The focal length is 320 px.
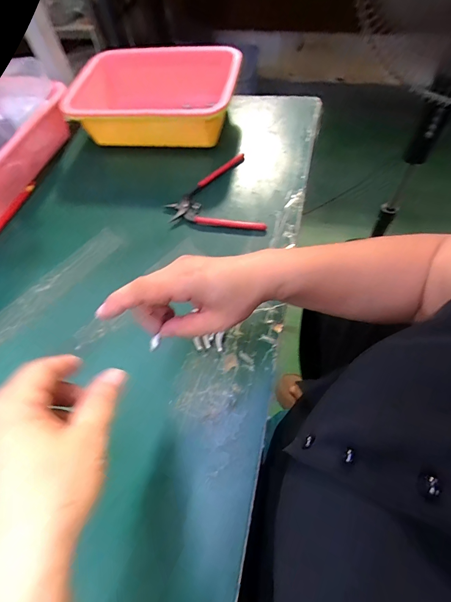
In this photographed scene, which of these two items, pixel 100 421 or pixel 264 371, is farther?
pixel 264 371

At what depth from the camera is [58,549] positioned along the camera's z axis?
14.1 centimetres

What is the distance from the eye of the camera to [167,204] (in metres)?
0.468

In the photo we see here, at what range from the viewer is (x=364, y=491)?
0.171 m

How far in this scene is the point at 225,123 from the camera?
1.639ft

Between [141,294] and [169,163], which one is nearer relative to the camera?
[141,294]

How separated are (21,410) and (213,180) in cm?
41.5

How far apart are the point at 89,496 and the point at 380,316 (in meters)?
0.302

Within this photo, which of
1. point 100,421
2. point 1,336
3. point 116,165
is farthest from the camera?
point 116,165

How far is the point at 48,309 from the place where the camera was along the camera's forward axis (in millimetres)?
401

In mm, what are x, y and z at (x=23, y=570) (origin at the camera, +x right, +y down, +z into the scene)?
(-84, 112, 133)

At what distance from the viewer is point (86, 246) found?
44.8 centimetres

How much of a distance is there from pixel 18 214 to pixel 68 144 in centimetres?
15.8

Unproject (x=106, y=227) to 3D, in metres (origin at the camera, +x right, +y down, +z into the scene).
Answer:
(-0.171, -0.106, 0.458)

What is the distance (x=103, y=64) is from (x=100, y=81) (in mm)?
29

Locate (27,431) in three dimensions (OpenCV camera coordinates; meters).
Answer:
(-0.099, 0.065, 0.160)

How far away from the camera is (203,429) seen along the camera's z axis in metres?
0.318

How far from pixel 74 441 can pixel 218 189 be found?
40.8 cm

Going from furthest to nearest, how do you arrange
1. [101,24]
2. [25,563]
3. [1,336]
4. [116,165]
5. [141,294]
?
1. [101,24]
2. [116,165]
3. [1,336]
4. [141,294]
5. [25,563]

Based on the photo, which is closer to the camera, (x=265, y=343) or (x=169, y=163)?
(x=265, y=343)

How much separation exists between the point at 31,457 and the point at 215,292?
150 millimetres

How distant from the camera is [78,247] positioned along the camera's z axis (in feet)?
1.489

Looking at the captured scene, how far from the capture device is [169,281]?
23.7 cm
